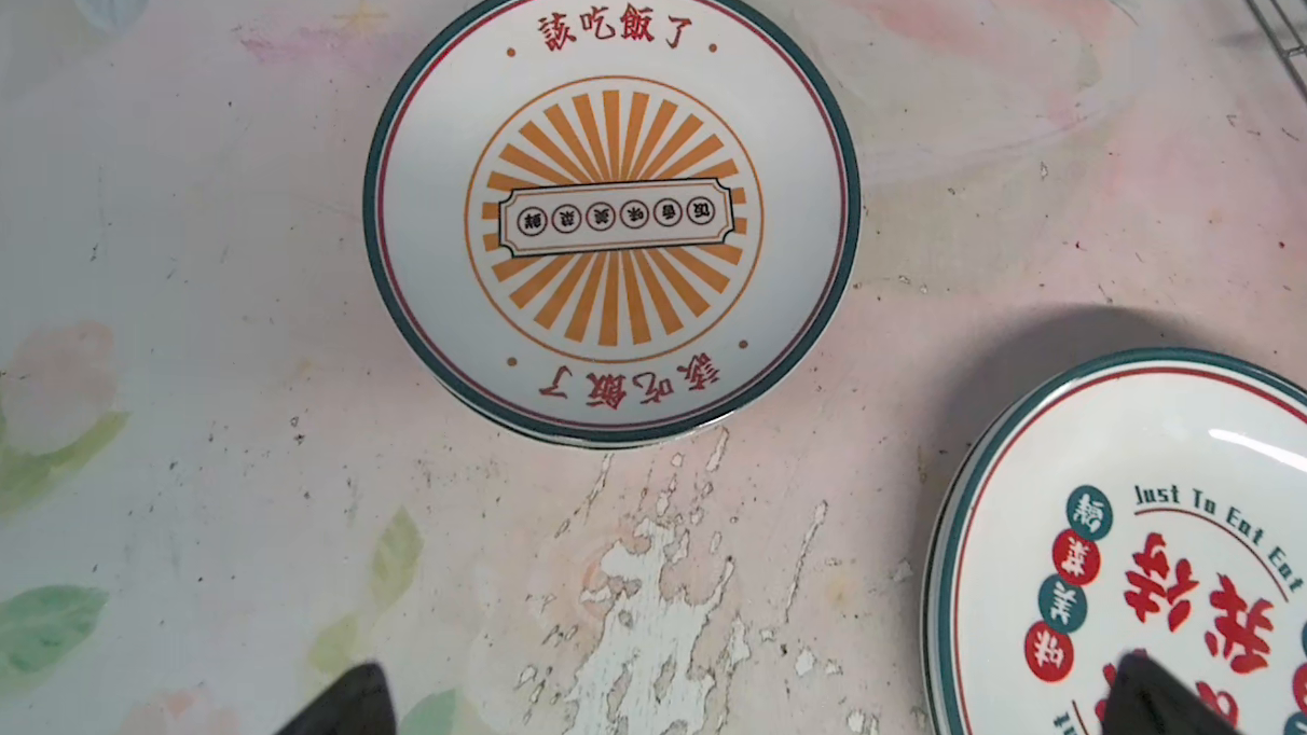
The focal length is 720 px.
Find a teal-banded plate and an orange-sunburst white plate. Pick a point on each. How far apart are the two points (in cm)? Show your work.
Teal-banded plate: pixel (1178, 515), depth ~ 28.6 cm
Orange-sunburst white plate: pixel (610, 188), depth ~ 28.2 cm
Difference across the image ~ 25.4 cm
Depth difference = 28.6 - 28.2 = 0.4 cm
Straight-line distance = sqrt(difference across the image**2 + depth difference**2) = sqrt(25.4**2 + 0.4**2) = 25.4 cm
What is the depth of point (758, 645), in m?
0.27
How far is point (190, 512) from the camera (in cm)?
26.0
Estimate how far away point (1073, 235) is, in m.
0.33
